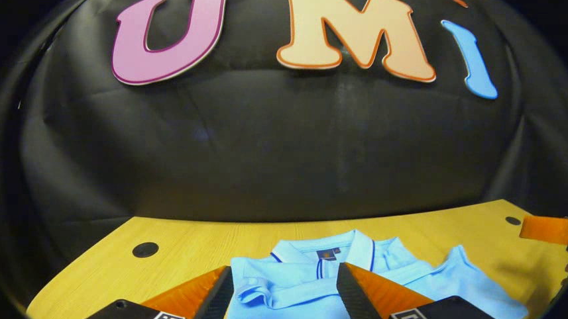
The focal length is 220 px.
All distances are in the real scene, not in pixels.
Question: distance between the spot at column 400, row 69 and the spot at column 221, row 96? Reply in plain English.
Answer: A string stretched from the spot at column 400, row 69 to the spot at column 221, row 96 would measure 34.0 centimeters.

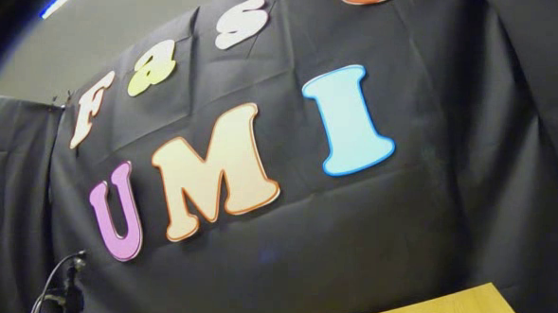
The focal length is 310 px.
Question: distance between the spot at column 299, row 45 and the spot at column 197, row 137? Reply in plain English.
Answer: A string stretched from the spot at column 299, row 45 to the spot at column 197, row 137 would measure 40.7 centimeters.

